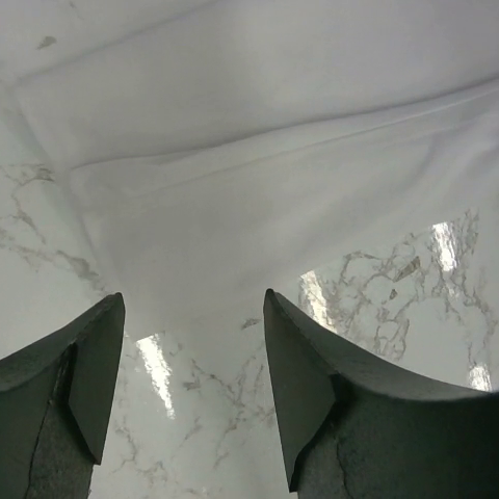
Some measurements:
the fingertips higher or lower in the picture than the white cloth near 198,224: lower
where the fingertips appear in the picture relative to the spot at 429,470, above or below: above
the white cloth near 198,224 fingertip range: 13.6 centimetres
